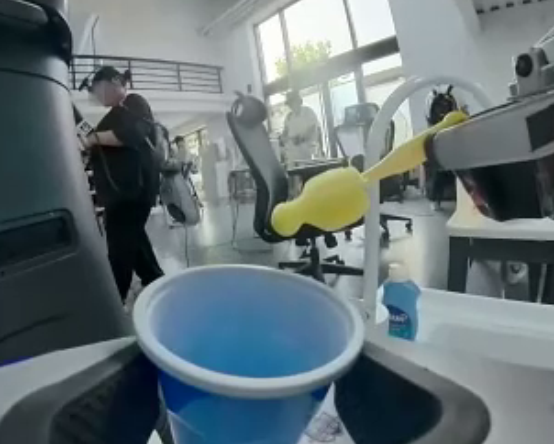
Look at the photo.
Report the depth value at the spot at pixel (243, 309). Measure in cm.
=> The camera is 10.1 centimetres from the spot at pixel (243, 309).
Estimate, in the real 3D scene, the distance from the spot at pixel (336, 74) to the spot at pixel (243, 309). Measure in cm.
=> I get 548.9 centimetres.
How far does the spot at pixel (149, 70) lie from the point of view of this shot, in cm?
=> I'd estimate 480.6 centimetres.
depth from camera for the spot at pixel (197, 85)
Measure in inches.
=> 222.4 inches or so.
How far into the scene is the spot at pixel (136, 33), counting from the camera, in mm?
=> I'd estimate 4361 millimetres.
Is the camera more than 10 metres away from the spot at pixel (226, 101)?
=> Nope.
